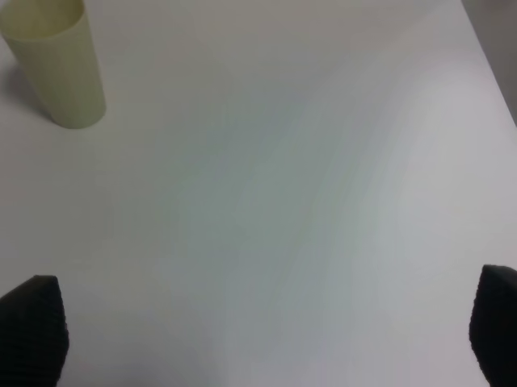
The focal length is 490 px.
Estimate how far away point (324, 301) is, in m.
0.386
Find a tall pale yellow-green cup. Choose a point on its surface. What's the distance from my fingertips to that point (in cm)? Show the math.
Where the fingertips would meet: at (270, 316), depth ≈ 12.0 cm
Tall pale yellow-green cup: at (56, 68), depth ≈ 39.9 cm
Forward = object depth - fingertip depth = 39.9 - 12.0 = 27.9 cm
Right of the fingertips ≈ -16.5 cm
Down from the fingertips ≈ -13.0 cm
Straight-line distance = √(forward² + right² + down²) = √(27.9² + (-16.5)² + (-13.0)²) = 34.9 cm
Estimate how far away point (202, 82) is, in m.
0.532
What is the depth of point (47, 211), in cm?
41.4
